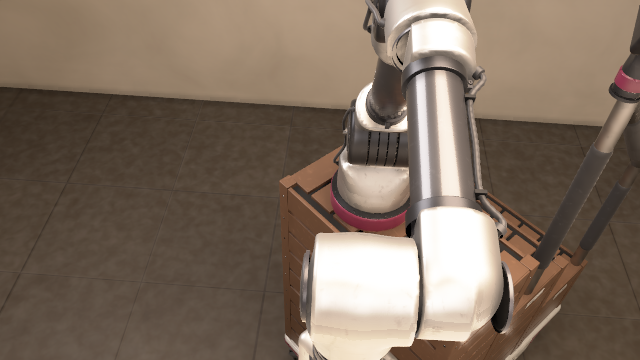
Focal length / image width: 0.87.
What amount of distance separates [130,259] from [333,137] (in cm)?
104.1

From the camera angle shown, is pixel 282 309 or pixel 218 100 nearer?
pixel 282 309

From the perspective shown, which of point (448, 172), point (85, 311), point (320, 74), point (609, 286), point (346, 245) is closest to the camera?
point (346, 245)

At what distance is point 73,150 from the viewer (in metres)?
2.492

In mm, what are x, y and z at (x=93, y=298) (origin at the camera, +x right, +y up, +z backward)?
(-803, -420, -1988)

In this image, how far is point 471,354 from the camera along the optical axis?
119.5cm

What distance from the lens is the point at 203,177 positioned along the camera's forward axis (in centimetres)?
240.1

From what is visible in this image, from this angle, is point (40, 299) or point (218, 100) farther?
point (218, 100)

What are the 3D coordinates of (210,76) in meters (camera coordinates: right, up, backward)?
(-0.517, 0.489, -2.647)

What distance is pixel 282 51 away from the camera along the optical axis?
8.257 ft

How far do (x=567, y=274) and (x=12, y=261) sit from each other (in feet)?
6.295

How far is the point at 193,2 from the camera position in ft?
7.774

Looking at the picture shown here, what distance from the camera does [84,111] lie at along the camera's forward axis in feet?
8.771

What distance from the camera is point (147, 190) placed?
2342 millimetres

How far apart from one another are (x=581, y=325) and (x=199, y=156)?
1.660 m

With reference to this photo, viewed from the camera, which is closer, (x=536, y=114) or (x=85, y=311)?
(x=85, y=311)

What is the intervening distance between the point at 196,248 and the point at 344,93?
103.4 centimetres

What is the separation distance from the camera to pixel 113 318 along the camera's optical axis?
76.24 inches

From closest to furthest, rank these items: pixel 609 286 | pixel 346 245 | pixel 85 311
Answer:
pixel 346 245, pixel 85 311, pixel 609 286

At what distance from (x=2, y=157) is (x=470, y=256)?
2547mm

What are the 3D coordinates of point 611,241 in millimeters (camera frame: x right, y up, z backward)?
(1156, -244, -2223)

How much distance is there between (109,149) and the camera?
250.2 cm

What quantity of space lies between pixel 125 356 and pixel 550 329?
144.8 cm
